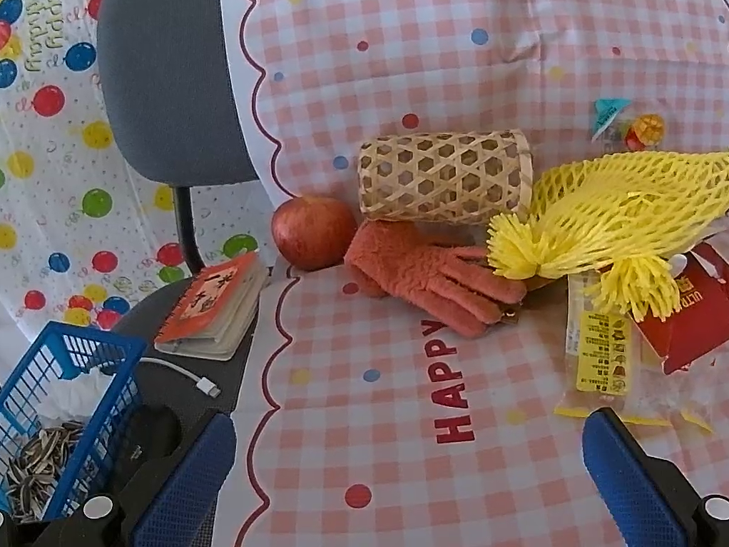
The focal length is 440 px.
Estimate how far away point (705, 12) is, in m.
0.334
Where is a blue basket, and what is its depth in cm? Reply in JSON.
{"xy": [64, 352], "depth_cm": 26.3}
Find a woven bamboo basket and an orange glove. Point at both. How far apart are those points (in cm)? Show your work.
Woven bamboo basket: pixel (464, 178), depth ≈ 32.8 cm
Orange glove: pixel (393, 258), depth ≈ 34.9 cm
Gap across the image ≈ 8.2 cm
Depth gap = 34.9 − 32.8 = 2.1 cm
Straight-line distance = √(gap across the image² + depth gap²) = √(8.2² + 2.1²) = 8.5 cm
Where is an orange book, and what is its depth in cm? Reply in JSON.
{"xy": [210, 319], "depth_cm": 31.5}
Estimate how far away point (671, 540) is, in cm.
6.1
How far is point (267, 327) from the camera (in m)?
0.354
